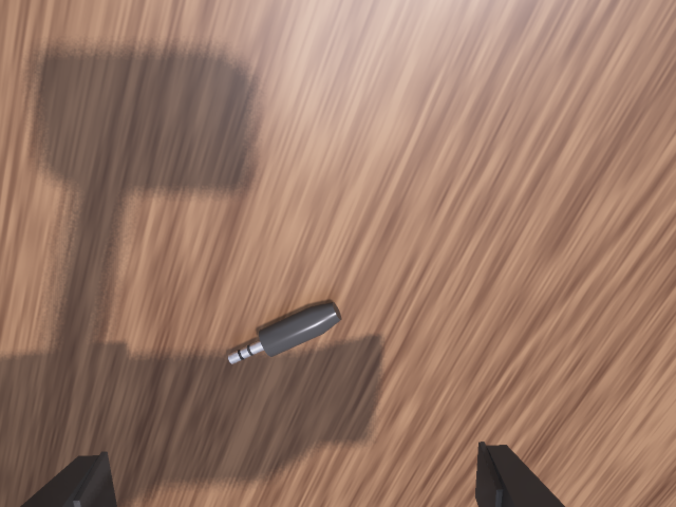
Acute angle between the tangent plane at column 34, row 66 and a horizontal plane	0°
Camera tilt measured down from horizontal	64°
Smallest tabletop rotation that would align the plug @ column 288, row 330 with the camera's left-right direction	27°
